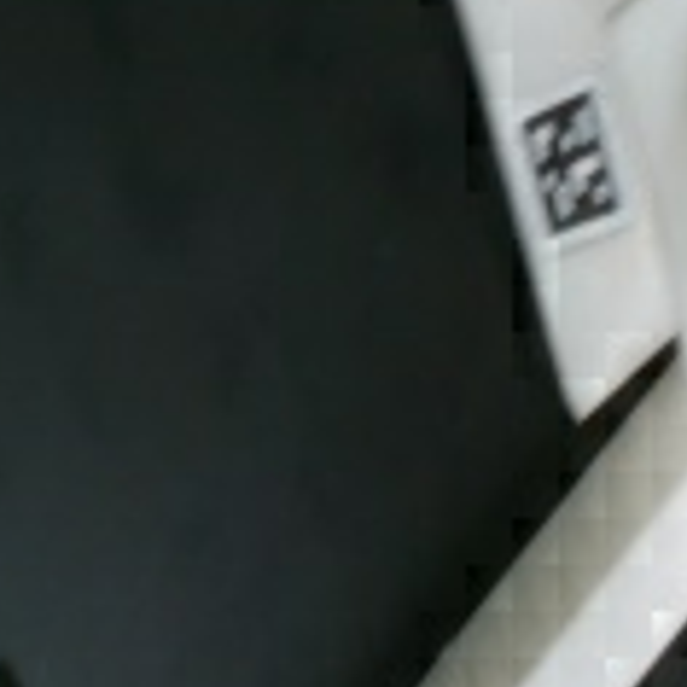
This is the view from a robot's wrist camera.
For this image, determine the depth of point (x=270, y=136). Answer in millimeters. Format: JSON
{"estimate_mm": 239}
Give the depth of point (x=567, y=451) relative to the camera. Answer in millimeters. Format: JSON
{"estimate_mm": 266}
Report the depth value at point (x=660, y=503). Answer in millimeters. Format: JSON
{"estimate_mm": 237}
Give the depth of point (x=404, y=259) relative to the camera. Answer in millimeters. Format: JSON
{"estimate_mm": 250}
